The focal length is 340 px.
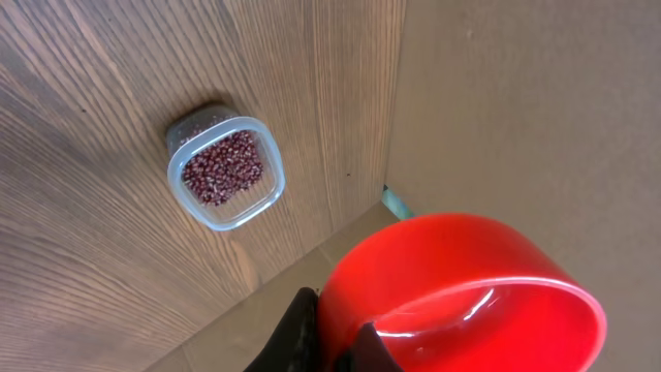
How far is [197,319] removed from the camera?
0.720 meters

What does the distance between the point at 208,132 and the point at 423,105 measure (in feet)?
1.240

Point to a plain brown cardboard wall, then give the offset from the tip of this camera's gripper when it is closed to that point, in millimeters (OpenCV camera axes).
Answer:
(516,103), offset (234, -139, 326)

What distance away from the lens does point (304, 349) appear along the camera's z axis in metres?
0.064

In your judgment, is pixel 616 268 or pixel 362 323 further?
pixel 616 268

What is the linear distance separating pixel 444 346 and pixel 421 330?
12 millimetres

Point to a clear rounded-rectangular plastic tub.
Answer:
(220, 221)

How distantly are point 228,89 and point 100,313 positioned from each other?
403 mm

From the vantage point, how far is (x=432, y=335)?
0.115m

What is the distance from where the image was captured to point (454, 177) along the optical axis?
23.83 inches

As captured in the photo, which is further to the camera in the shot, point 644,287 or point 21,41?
point 644,287

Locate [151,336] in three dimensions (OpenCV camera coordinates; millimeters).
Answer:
(-350, 288, 643)

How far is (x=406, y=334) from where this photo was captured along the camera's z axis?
0.112m

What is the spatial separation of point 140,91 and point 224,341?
24.39 inches

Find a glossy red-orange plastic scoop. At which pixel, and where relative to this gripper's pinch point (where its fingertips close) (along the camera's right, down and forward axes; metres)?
(466, 279), offset (0.028, -0.015, -0.029)

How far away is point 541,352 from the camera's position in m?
0.113

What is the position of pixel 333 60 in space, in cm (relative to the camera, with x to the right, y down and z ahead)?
(0.1, -17.4, 46.0)

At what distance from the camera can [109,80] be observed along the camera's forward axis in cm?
30.3

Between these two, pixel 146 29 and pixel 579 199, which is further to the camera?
pixel 579 199

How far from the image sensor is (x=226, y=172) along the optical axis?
1.328 feet
